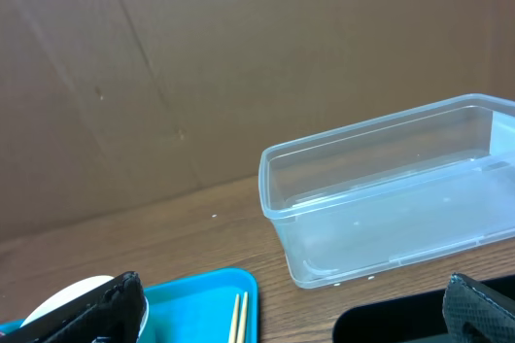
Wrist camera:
The gripper needs to line up with the wooden chopstick at pixel <235, 309>; what side-to-side move does that take?
a) right by 61 mm
b) left by 61 mm
b
What's the depth to the wooden chopstick at pixel <235, 309>?
a) 332 mm
b) 208 mm
c) 131 mm
a
In the robot's wrist image, does the tool tip move up or down to aim at the wooden chopstick at pixel <235, 309>?
a) up
b) down
b
